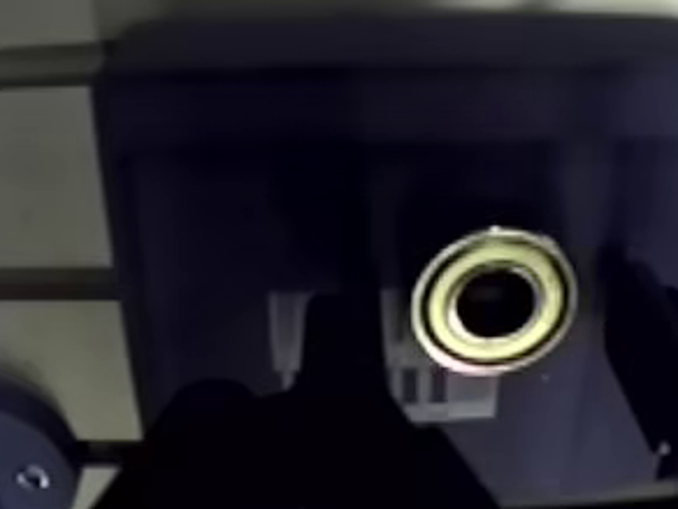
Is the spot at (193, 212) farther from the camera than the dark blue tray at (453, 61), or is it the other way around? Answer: The spot at (193, 212)
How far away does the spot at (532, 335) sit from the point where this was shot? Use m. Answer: ~0.179 meters
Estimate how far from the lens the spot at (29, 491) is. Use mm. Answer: ~208 millimeters
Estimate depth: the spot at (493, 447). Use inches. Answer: ~8.2 inches
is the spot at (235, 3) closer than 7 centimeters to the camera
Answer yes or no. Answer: No
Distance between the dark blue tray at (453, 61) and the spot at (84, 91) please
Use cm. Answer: ~7.5 centimeters
